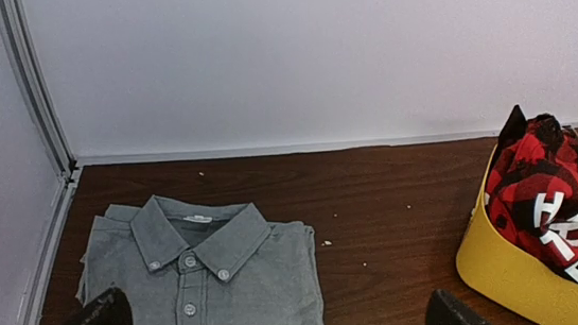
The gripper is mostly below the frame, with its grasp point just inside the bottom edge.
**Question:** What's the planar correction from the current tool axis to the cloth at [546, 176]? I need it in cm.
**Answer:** right by 26.4 cm / down by 6.9 cm

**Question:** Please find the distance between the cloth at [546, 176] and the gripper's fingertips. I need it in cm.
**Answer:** 32.3 cm

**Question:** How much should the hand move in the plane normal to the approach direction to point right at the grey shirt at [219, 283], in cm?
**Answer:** left by 6.1 cm / down by 20.3 cm

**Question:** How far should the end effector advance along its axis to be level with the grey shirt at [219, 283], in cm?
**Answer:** 18.7 cm

